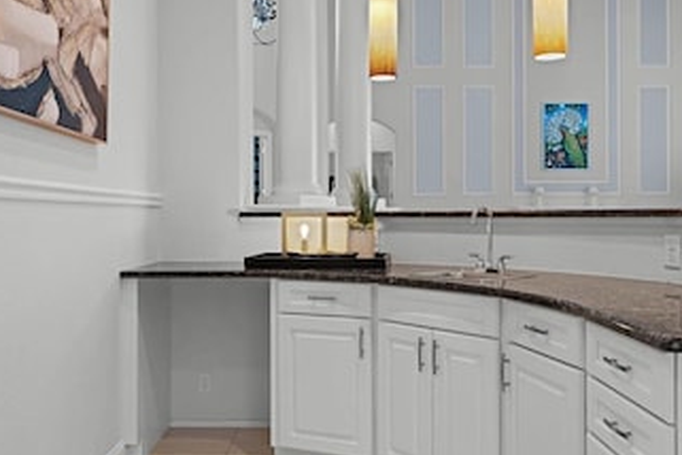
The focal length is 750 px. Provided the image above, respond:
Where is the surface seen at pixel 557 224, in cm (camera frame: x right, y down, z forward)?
(90, -1, 309)

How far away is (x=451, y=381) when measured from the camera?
9.10 ft

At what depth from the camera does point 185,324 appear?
3.93m

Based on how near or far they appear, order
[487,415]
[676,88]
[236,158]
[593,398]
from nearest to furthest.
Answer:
[593,398] → [487,415] → [236,158] → [676,88]

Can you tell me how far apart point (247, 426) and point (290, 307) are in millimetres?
1030

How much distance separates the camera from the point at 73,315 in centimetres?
271

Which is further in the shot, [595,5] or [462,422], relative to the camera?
[595,5]

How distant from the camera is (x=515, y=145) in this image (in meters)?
8.17

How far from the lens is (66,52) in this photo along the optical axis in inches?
99.5

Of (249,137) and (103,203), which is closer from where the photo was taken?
(103,203)

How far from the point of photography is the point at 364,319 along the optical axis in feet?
10.3

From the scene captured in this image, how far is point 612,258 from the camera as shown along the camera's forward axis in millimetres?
2883

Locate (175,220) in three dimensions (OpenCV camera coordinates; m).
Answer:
(-0.87, -0.04, 3.95)

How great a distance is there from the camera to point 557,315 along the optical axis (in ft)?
7.38

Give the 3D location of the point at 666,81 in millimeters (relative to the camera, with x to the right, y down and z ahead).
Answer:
(3561, -1598, 8162)

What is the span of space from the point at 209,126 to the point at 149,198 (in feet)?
1.70

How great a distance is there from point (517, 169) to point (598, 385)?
6358 millimetres

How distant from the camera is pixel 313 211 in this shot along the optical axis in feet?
12.2

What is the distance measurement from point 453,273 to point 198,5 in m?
1.95

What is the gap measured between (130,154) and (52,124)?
99 centimetres

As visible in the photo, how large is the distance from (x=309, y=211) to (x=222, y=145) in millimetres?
616

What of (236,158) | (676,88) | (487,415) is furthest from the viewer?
(676,88)

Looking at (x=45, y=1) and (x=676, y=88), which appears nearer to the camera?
(x=45, y=1)
